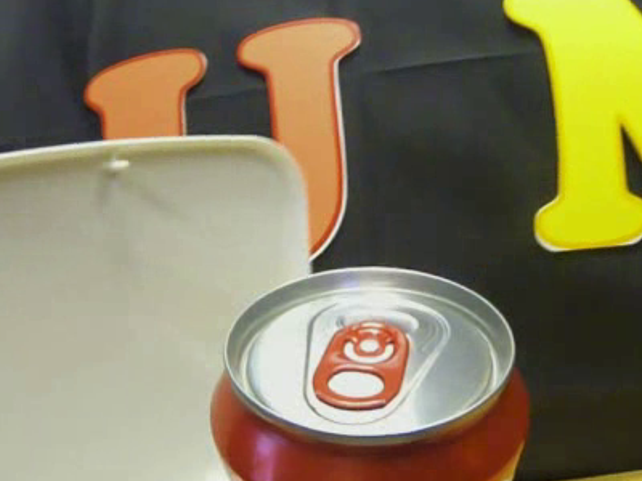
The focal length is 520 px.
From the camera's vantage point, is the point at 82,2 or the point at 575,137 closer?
the point at 575,137

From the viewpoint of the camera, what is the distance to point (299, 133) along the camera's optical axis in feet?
1.590

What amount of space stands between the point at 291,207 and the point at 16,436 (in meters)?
0.161

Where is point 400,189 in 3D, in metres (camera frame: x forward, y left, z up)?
(0.468, -0.072, 0.054)

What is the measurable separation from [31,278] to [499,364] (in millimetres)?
152

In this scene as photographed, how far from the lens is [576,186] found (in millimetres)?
427

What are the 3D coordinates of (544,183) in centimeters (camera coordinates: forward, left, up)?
(43.5, -20.2, 6.3)

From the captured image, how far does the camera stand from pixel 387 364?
0.275 ft

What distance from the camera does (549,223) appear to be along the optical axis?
437mm

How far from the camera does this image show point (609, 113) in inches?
16.23

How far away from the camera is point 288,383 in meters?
0.082

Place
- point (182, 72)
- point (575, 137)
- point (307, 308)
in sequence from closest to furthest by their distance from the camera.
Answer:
point (307, 308) → point (575, 137) → point (182, 72)

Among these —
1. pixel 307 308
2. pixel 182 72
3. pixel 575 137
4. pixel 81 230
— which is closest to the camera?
pixel 307 308

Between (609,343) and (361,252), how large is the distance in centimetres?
26.5

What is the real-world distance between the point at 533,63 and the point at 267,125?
263 mm

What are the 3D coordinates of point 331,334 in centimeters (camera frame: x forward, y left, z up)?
(9.2, -0.2, -1.9)

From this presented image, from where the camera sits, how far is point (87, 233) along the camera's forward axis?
0.170 meters

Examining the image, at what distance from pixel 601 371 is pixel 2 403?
497 millimetres

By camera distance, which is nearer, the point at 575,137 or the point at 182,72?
the point at 575,137

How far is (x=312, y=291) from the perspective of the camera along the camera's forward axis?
0.102 metres

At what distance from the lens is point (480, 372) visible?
0.264 feet

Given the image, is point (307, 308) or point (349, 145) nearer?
point (307, 308)
